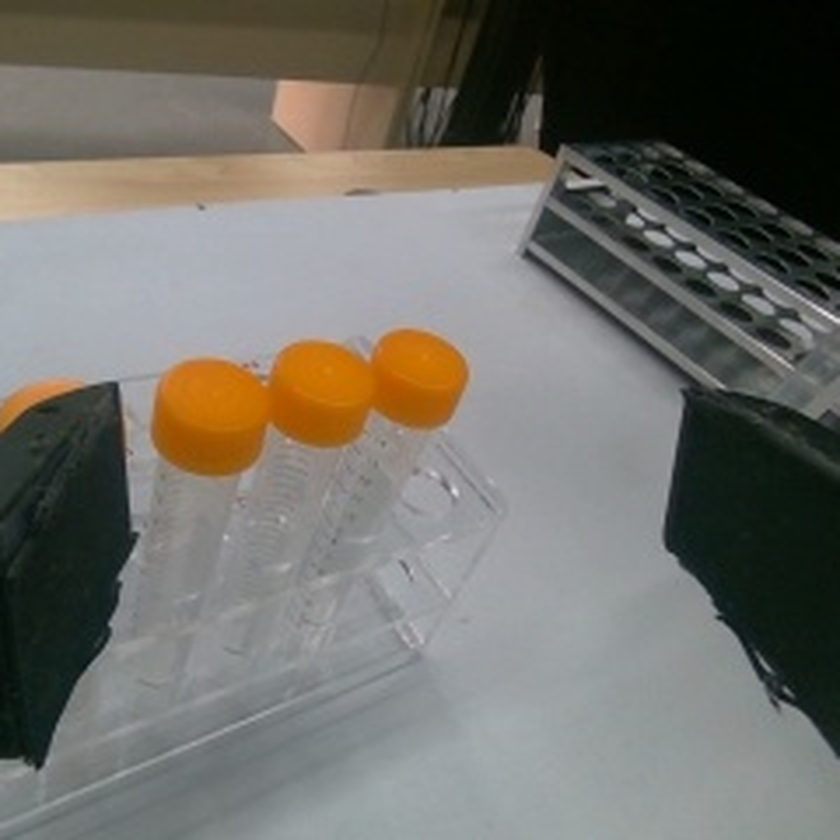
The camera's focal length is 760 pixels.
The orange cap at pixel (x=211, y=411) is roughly 2.0 centimeters across.
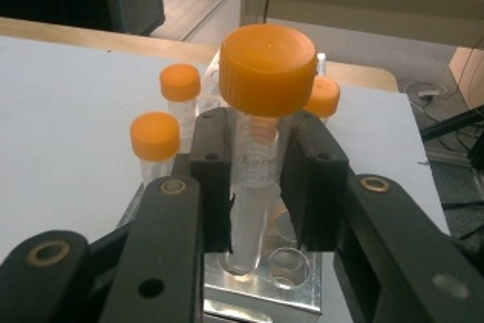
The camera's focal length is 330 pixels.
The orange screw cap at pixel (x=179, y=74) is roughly 2.0 centimeters across.
